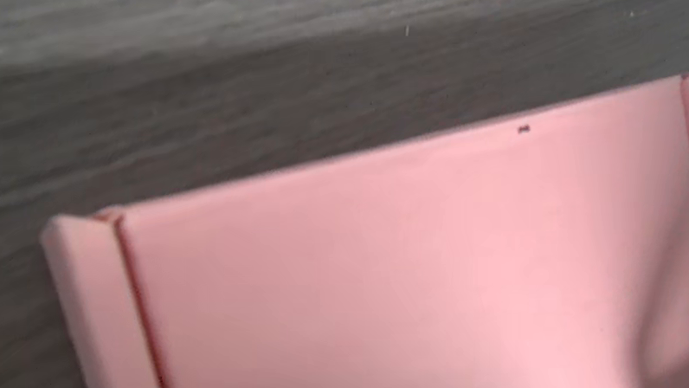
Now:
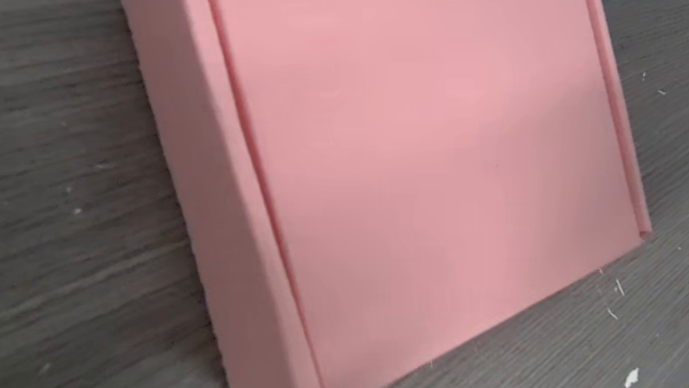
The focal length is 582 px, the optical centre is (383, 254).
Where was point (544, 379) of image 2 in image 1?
hidden
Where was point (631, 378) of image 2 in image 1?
out of view
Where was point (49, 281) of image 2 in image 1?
out of view
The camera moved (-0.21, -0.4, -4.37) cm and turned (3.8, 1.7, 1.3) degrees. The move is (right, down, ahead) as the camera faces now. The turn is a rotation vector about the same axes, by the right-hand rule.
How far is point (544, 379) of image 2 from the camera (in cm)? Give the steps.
Same point in image 1: hidden, so can't triangulate
Depth by eye ~ 23.3 cm
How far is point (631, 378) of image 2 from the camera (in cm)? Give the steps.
Same point in image 1: out of view, so can't triangulate
Depth by eye ~ 26.9 cm
